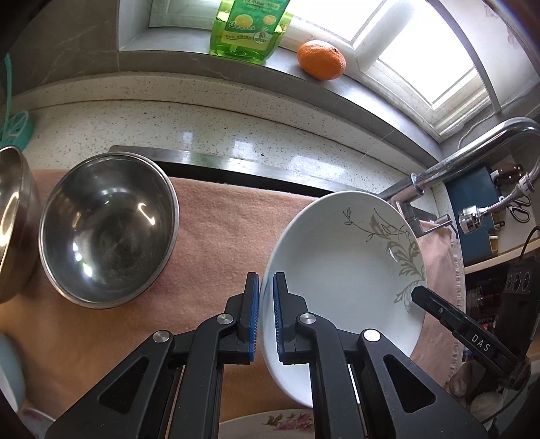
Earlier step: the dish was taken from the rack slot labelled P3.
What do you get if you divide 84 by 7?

84 divided by 7 is 12.

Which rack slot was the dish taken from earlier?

Slot P3

distance camera the surface at (302, 398)
(in cm) Roughly is fine.

10 cm

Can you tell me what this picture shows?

Black gripper fingers reach toward a white plate with a leafy pattern on a pinkish towel, with metal bowls to the left and a windowsill holding an orange and a green bottle behind.

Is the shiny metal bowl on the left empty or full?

The metal bowl looks empty.

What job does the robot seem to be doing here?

It seems to be handling clean dishes on a towel beside a kitchen sink.

Estimate depth: the steel bowl at (108, 230). (in cm) Roughly is fine.

13 cm

